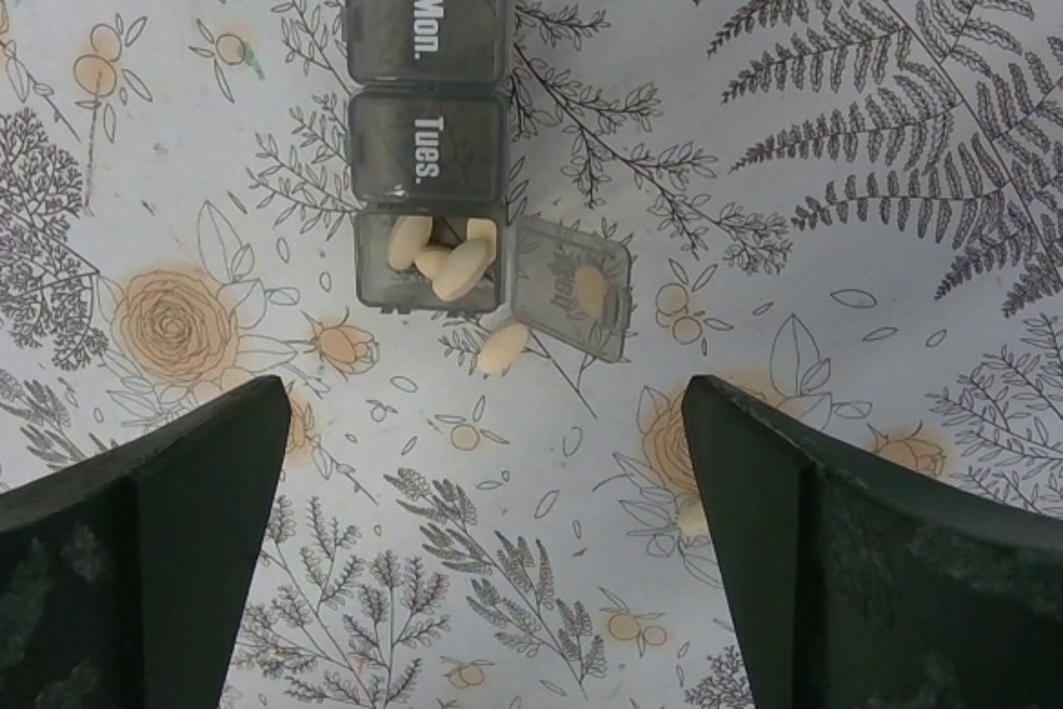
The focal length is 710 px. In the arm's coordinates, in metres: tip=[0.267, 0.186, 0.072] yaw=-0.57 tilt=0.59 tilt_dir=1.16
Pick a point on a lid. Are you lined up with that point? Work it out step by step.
Lid: at (422, 19)
Where the gripper would land: (504, 310)
Gap right in the picture ≈ -0.016 m
Gap up in the picture ≈ 0.077 m
Picture right, in the arm's axes = (cos(yaw), sin(yaw)) = (cos(-0.57), sin(-0.57)) = (0.842, -0.540)
Picture up, in the arm's axes = (-sin(yaw), cos(yaw)) = (0.540, 0.842)
Move = gap right × picture right + gap up × picture up = -0.016 × (0.842, -0.540) + 0.077 × (0.540, 0.842) = (0.028, 0.073) m
Goal = tip + move = (0.267, 0.186) + (0.028, 0.073) = (0.295, 0.259) m
Length of the move = √(0.028² + 0.073²) = 0.078 m
Lined up (within 0.02 m)? 0.078 ≥ 0.02, so no
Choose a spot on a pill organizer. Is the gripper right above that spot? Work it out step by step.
Pill organizer: at (422, 146)
Where the gripper would land: (504, 310)
Gap right in the picture ≈ -0.018 m
Gap up in the picture ≈ 0.048 m
Picture right, in the arm's axes = (cos(yaw), sin(yaw)) = (cos(-0.57), sin(-0.57)) = (0.842, -0.540)
Picture up, in the arm's axes = (-sin(yaw), cos(yaw)) = (0.540, 0.842)
Move = gap right × picture right + gap up × picture up = -0.018 × (0.842, -0.540) + 0.048 × (0.540, 0.842) = (0.011, 0.050) m
Goal = tip + move = (0.267, 0.186) + (0.011, 0.050) = (0.278, 0.236) m
Length of the move = √(0.011² + 0.050²) = 0.051 m
Lined up (within 0.02 m)? 0.051 ≥ 0.02, so no
